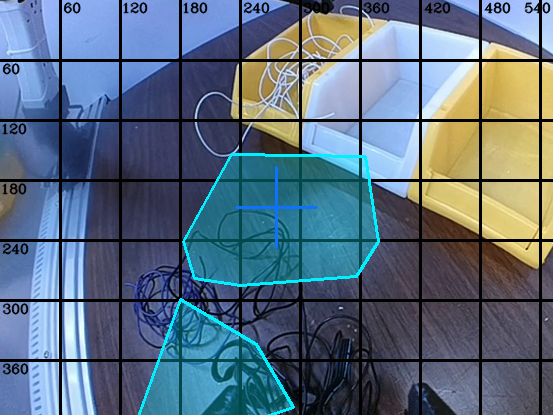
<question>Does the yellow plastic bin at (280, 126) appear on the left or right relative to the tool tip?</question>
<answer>Left</answer>
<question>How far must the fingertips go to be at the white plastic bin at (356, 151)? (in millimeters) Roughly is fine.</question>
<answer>228 mm</answer>
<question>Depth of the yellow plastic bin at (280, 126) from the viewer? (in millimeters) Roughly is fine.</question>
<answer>337 mm</answer>
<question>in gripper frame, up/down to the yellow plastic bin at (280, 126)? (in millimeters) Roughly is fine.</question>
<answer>44 mm up</answer>
